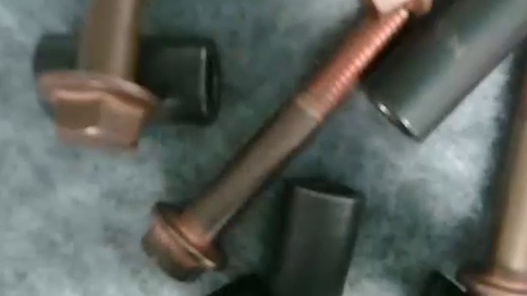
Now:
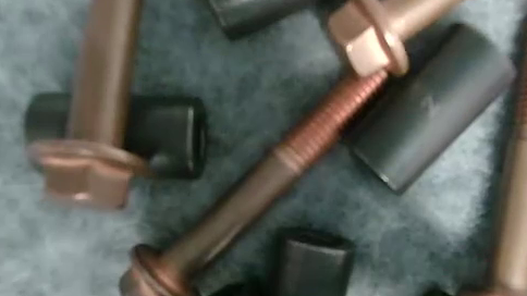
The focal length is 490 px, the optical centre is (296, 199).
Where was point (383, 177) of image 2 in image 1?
[405, 122]
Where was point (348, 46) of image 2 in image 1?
out of view
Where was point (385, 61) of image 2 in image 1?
out of view
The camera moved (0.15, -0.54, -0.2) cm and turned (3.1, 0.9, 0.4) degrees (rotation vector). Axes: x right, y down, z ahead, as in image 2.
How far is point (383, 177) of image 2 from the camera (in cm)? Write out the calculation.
In image 1: (405, 122)
Lens distortion: small
With the camera's turn undone = (405, 122) rotated by (-3.1, -0.9, -0.4) degrees = (396, 148)
Shift in y = 148 - 177 = -29 px
Pixels from centre = 148 - 199 = -51 px
Depth = (focal length * move down - pixels from centre * move ahead) / shift = (490 * (-0.54) - (-51) * (-0.2)) / (-29) = (-264.6 - 10.2) / (-29) = -274.8 / (-29) = 9.5 cm
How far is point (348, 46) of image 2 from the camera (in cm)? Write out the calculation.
In image 1: out of view, so can't triangulate
Depth ≈ 9.2 cm
